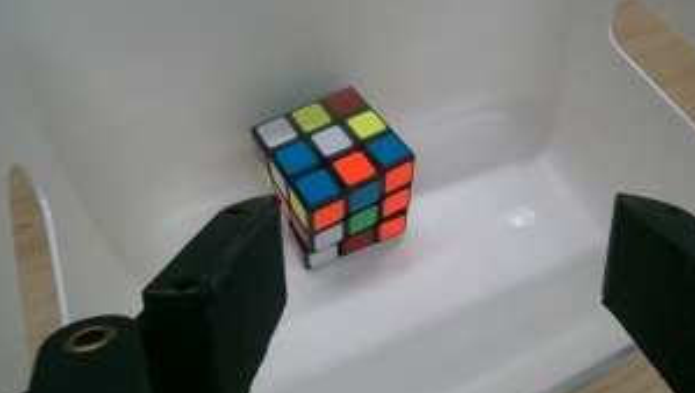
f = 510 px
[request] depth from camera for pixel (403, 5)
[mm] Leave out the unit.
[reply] 238
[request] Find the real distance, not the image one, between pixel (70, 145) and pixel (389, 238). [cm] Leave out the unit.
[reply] 15
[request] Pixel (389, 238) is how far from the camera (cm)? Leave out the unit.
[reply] 27
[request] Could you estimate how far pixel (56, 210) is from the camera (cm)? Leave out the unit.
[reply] 19
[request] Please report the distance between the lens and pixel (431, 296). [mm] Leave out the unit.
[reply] 255
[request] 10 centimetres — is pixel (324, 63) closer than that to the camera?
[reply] No
